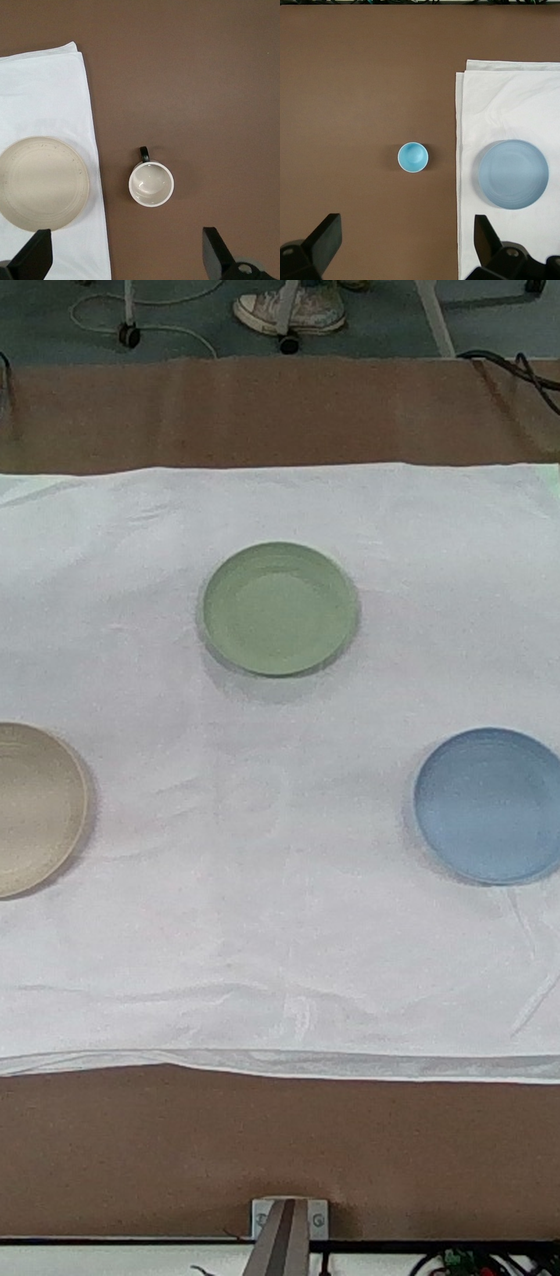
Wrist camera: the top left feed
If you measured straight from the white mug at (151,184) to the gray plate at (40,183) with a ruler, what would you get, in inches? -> roughly 10.4 in
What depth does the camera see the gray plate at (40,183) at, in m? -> roughly 0.607 m
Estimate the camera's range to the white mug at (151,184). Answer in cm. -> roughly 61.4 cm
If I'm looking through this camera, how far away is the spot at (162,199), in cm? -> roughly 54.8 cm
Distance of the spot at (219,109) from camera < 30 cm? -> no
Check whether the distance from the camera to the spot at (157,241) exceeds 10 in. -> yes
